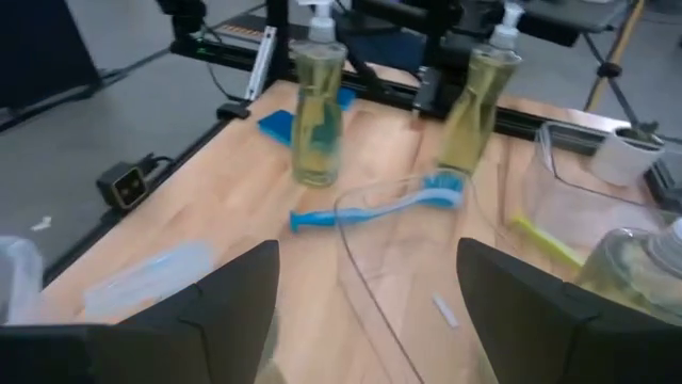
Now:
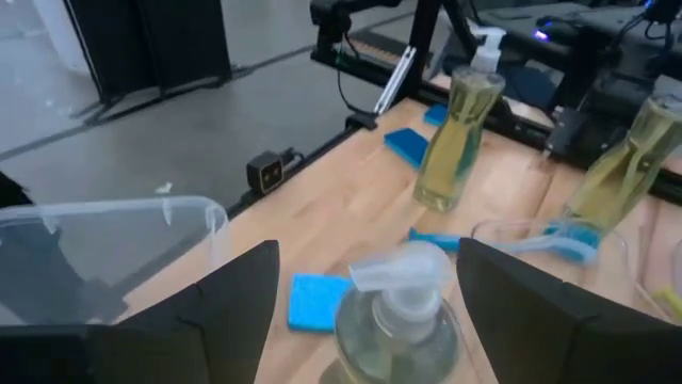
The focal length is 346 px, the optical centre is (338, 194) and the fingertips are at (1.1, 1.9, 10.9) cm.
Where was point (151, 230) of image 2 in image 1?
out of view
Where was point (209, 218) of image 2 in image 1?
[14, 258]
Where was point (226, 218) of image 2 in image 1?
[38, 257]
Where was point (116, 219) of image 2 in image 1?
out of view
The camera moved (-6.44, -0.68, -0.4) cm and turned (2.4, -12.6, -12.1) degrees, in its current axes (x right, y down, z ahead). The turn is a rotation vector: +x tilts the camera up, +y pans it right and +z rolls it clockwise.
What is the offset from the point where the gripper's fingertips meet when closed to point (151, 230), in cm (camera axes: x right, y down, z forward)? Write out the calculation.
Match in image 1: out of view, so can't triangulate
Depth ≈ 29.0 cm
Right of the camera = (x - centre x) * depth / focal length = (151 - 338) * 29.0 / 346 = -15.7 cm
Down from the camera = (y - centre y) * depth / focal length = (230 - 194) * 29.0 / 346 = 3.0 cm
Offset = (right, down, depth) - fingertips = (-15.7, 3.0, 29.0) - (1.1, 1.9, 10.9) = (-16.8, 1.1, 18.1) cm
If I closed now, would that point be between the fingertips? no
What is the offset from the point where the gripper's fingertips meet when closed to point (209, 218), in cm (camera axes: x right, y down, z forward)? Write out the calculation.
Match in image 1: (14, 258)
Lens distortion: small
Without the rotation = (14, 258) rotated by (-2.4, 12.6, 12.1) degrees = (126, 210)
Disparity in x = 126 - 209 = -83 px
Pixels from centre = 126 - 338 = -212 px
Depth = (focal length * move right - pixels from centre * move ahead) / disparity = (346 * (-6.44) - (-212) * (-0.4)) / (-83) = (-2228.24 - 84.8) / (-83) = -2313.04 / (-83) = 27.9 cm
Right of the camera = (x - centre x) * depth / focal length = (209 - 338) * 27.9 / 346 = -10.4 cm
Down from the camera = (y - centre y) * depth / focal length = (218 - 194) * 27.9 / 346 = 1.9 cm
Offset = (right, down, depth) - fingertips = (-10.4, 1.9, 27.9) - (1.1, 1.9, 10.9) = (-11.5, 0.0, 17.0) cm
If I closed now, would that point be between the fingertips? no
